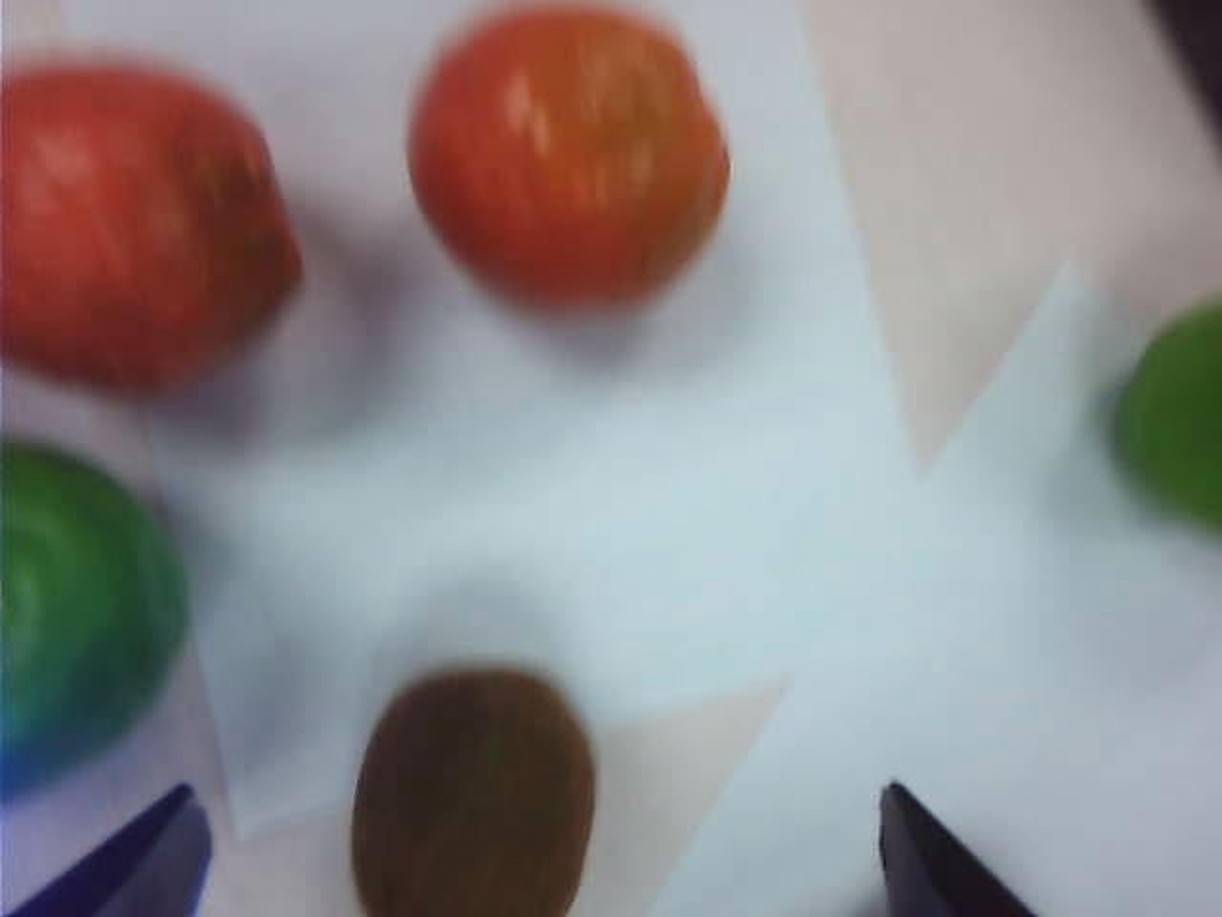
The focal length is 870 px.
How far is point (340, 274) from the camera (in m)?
0.243
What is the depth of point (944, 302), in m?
0.279
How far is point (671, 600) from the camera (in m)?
0.253
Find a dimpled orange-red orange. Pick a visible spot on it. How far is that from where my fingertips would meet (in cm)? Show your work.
Where the fingertips would meet: pixel (541, 793), depth ≈ 9.6 cm
Dimpled orange-red orange: pixel (569, 161), depth ≈ 18.7 cm
Ahead = object depth - fingertip depth = 18.7 - 9.6 = 9.1 cm
Right of the fingertips ≈ -0.2 cm
Down from the fingertips ≈ -10.1 cm
Distance = sqrt(ahead^2 + right^2 + down^2) = sqrt(9.1^2 + (-0.2)^2 + (-10.1)^2) = 13.6 cm
